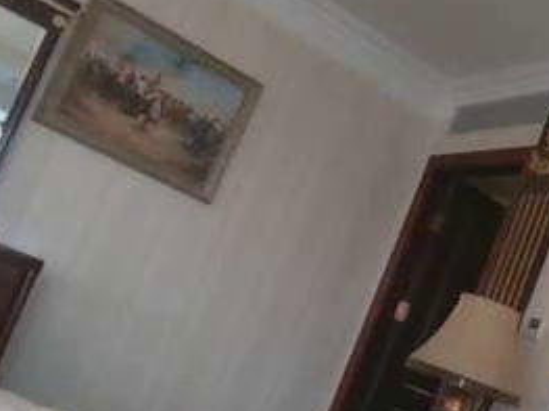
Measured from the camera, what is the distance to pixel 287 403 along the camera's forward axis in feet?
12.854

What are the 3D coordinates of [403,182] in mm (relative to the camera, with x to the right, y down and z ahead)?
(664, -113, 4197)

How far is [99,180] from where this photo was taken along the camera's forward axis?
3.654 m

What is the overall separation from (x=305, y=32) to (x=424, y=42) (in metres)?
0.564

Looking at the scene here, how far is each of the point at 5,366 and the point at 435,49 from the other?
237.0 centimetres

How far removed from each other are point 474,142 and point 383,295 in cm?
86.4

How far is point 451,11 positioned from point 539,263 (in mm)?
1189

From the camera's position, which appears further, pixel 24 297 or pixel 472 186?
pixel 472 186

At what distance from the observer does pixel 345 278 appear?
405.9 centimetres

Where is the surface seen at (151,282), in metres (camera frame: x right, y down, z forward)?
(-0.523, 0.347, 3.718)

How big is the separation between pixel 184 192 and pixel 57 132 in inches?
22.33

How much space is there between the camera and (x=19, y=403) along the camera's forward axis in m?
1.585

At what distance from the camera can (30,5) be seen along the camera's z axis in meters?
3.535

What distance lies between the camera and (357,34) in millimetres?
4101

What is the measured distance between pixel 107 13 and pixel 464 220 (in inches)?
73.47

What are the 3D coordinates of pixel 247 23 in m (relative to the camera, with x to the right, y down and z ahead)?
(-0.104, -0.807, 3.901)

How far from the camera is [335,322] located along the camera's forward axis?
158.50 inches

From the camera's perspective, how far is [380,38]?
412.5cm

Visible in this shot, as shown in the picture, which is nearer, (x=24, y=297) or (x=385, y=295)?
(x=24, y=297)

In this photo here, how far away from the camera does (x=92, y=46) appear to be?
3.644 metres
